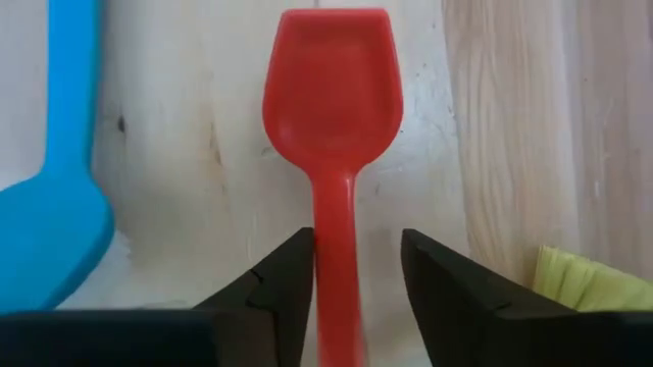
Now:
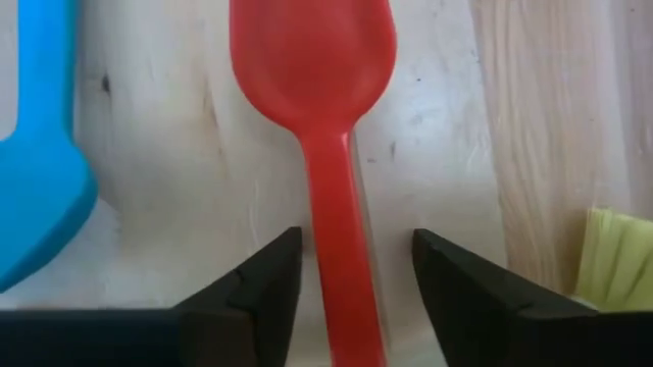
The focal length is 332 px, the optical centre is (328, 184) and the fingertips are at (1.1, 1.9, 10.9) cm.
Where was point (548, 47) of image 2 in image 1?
[514, 105]
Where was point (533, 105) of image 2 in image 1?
[499, 156]
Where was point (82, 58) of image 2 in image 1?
[100, 103]
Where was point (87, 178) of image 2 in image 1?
[106, 211]
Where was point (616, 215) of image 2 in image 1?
[561, 254]
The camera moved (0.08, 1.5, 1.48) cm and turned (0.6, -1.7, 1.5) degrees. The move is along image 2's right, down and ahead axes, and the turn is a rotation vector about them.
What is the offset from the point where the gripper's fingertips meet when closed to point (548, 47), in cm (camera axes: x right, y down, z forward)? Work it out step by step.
In image 1: (514, 105)
Lens distortion: small
Corrected for the turn = (514, 105) rotated by (-0.6, 1.7, -1.5) degrees = (525, 102)
Disparity in y = 102 − 47 = 55 px
Pixels from centre = 102 − 184 = -82 px
Depth = (focal length × move down − pixels from centre × move ahead) / disparity = (332 × 1.5 − (-82) × 1.48) / 55 = (498 − (-121.36)) / 55 = 619.36 / 55 = 11.3 cm
Right of the camera = (x − centre x) × depth / focal length = (548 − 328) × 11.3 / 332 = 7.5 cm
Down from the camera = (y − centre y) × depth / focal length = (47 − 184) × 11.3 / 332 = -4.7 cm
Offset = (right, down, depth) − fingertips = (7.5, -4.7, 11.3) − (1.1, 1.9, 10.9) = (6.4, -6.6, 0.4) cm
Would the fingertips close on that exact spot? no
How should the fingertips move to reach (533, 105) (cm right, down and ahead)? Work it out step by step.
In image 1: (499, 156)
Lens distortion: small
Corrected for the turn = (499, 156) rotated by (-0.6, 1.7, -1.5) degrees = (511, 154)
Disparity in y = 154 − 105 = 49 px
Pixels from centre = 154 − 184 = -30 px
Depth = (focal length × move down − pixels from centre × move ahead) / disparity = (332 × 1.5 − (-30) × 1.48) / 49 = (498 − (-44.4)) / 49 = 542.4 / 49 = 11.1 cm
Right of the camera = (x − centre x) × depth / focal length = (533 − 328) × 11.1 / 332 = 6.9 cm
Down from the camera = (y − centre y) × depth / focal length = (105 − 184) × 11.1 / 332 = -2.6 cm
Offset = (right, down, depth) − fingertips = (6.9, -2.6, 11.1) − (1.1, 1.9, 10.9) = (5.8, -4.5, 0.2) cm
Would the fingertips close on that exact spot? no
